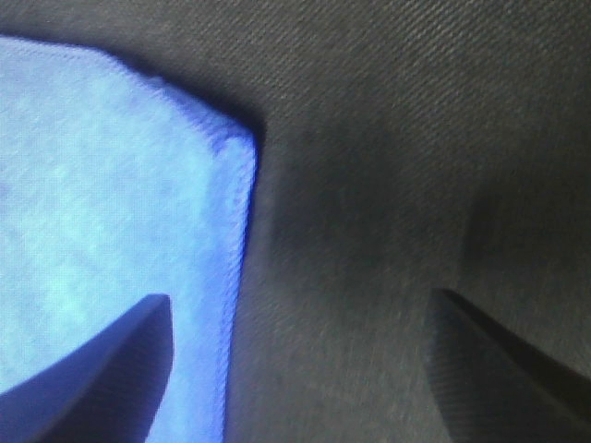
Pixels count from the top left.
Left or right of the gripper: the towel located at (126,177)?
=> I'd say left.
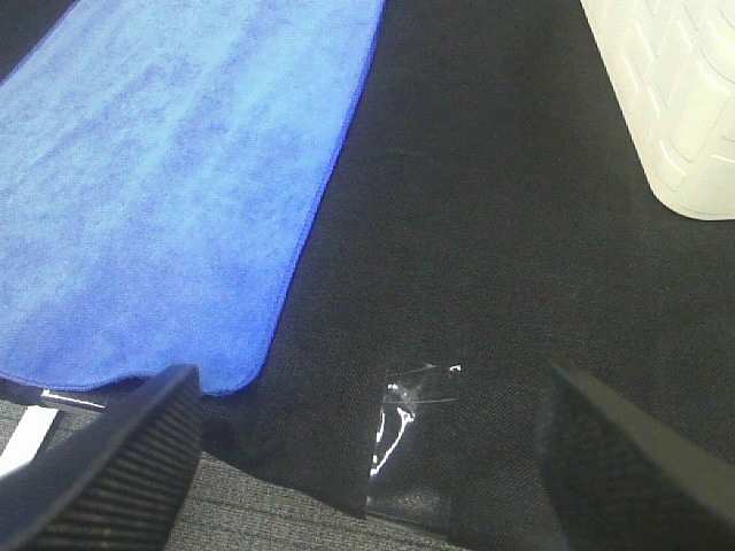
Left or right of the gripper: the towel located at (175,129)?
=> I'd say left.
